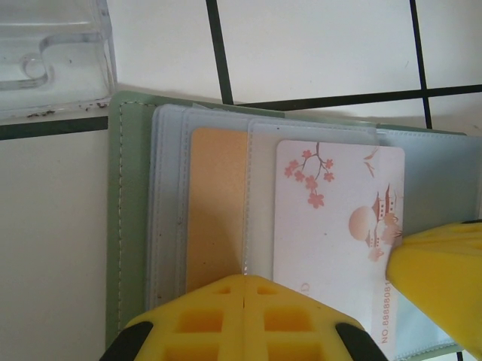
> Suppose you stand behind the camera facing the same way. Which shoulder, right or left, is the white card @ [340, 217] farther from?
left
> On a mirror-reversed display of this view, which side of the white card @ [340, 217] would the gold card @ [218, 203] show up on, right or left?
right
